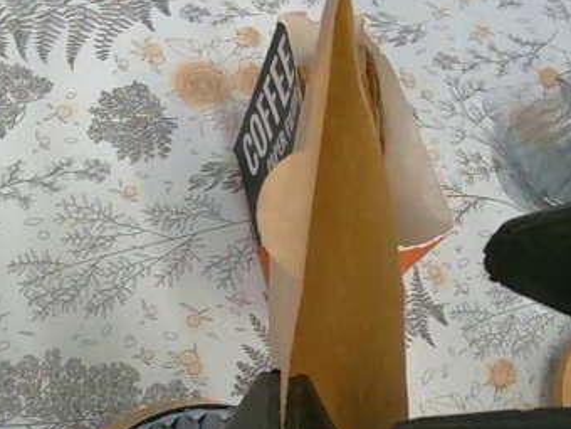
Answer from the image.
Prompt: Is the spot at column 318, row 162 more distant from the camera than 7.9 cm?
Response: Yes.

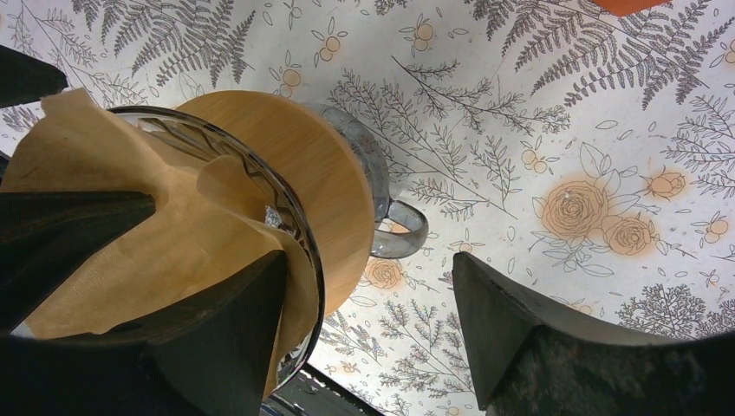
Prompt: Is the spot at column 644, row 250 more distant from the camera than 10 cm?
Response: Yes.

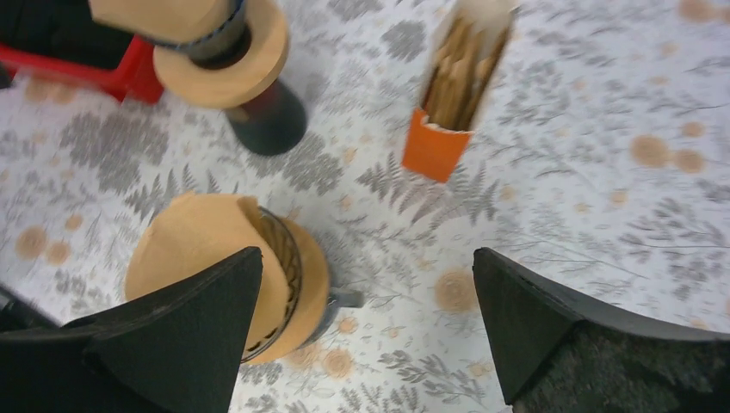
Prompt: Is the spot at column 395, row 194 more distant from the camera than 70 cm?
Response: No.

